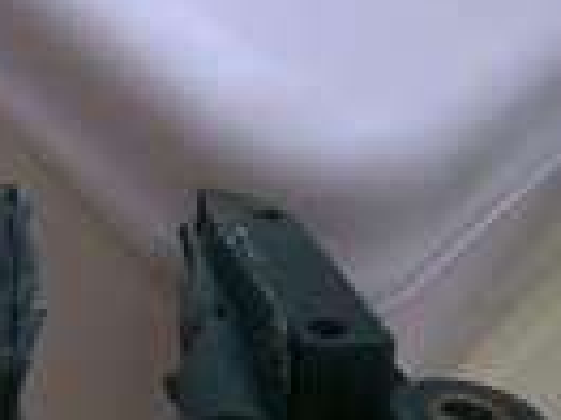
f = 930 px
- how far away is the point at [152, 27] from the box at [130, 353]
Round it.
- Roughly 5cm.
- The box at [130, 353] is how far from the camera? Round it.
- Maybe 14cm.
- How far does the point at [100, 315] sit from the point at [400, 6]? Round it.
- Best guess: 6cm.
- Not the pixel distance, the real one: how far is the point at [263, 83] from the point at [211, 242]? Round it.
- They're about 3cm apart.
- What's the difference between how far the point at [404, 49] is and how far the point at [211, 242] is from the camera? Round it.
- by 3cm
- Which one is farther, camera-wise: the point at [100, 315] or the point at [391, 366]?
- It would be the point at [100, 315].
